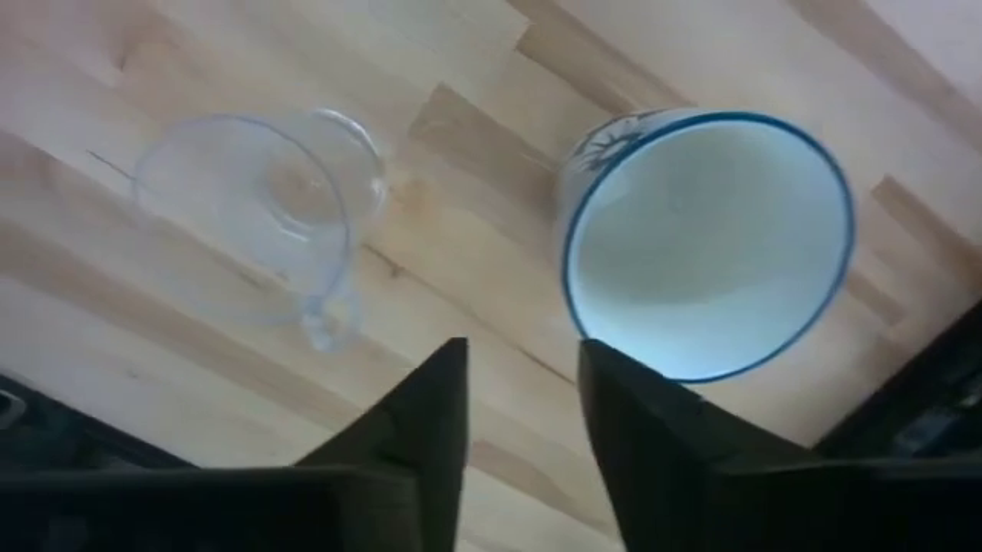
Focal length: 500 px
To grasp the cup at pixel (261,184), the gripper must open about 11 centimetres.
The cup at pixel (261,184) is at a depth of 24 centimetres.
